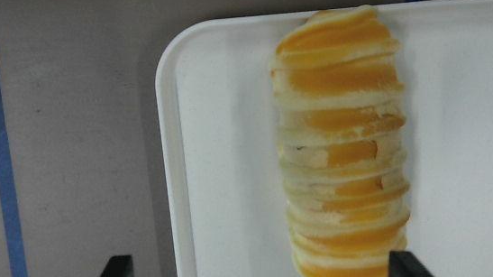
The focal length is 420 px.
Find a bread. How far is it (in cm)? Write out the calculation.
Position in the image: (338, 88)
Edges: (279, 156), (401, 144)
Apparent size = sqrt((401 - 279)^2 + (156 - 144)^2) = 123 px
Actual size ≈ 6.2 cm
Depth = focal length * actual size / apparent size = 420 * 6.2 / 123 = 21.2 cm
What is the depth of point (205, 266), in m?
0.255
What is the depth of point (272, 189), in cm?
24.7
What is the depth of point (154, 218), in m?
0.252
